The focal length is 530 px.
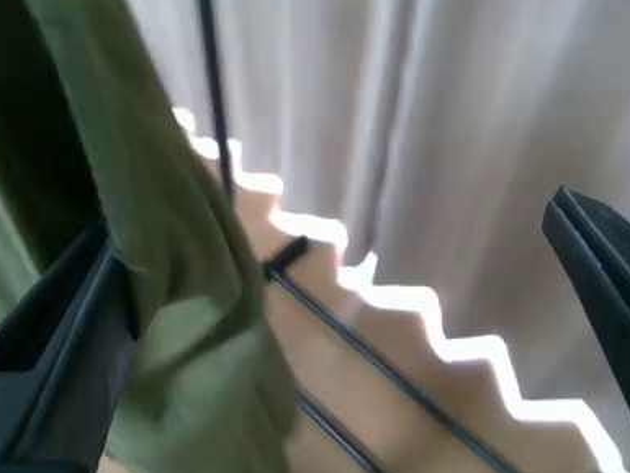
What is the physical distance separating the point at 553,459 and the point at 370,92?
690 mm

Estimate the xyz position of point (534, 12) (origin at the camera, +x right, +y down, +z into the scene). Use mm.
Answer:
(245, -250, 582)

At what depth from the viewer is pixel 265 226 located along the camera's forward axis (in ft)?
3.938

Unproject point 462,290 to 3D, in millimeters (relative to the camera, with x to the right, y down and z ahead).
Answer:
(282, 104, 1015)

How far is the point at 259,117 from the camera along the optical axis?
106.3 centimetres

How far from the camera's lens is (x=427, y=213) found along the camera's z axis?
0.895 metres

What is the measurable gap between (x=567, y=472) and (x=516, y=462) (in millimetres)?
85

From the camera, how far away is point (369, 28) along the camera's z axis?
71.7cm

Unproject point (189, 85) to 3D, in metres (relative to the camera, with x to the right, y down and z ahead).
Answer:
(-0.276, -0.330, 1.155)

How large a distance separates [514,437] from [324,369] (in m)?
0.355

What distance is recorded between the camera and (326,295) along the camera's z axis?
1.099 m

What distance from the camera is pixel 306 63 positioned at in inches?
32.26

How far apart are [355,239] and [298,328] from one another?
217 mm

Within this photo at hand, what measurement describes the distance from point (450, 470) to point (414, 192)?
47.4 centimetres

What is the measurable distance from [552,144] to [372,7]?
29.3 cm

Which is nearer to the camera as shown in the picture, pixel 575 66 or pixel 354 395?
pixel 575 66

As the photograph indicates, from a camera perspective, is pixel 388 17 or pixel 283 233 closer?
pixel 388 17

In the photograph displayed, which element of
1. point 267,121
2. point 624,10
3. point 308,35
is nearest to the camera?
point 624,10

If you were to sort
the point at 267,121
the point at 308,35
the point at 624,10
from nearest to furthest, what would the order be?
1. the point at 624,10
2. the point at 308,35
3. the point at 267,121

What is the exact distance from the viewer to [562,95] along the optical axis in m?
0.615

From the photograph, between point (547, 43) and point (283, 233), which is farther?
point (283, 233)

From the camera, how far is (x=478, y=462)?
0.902m

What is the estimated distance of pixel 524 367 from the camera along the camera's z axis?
99.2 centimetres
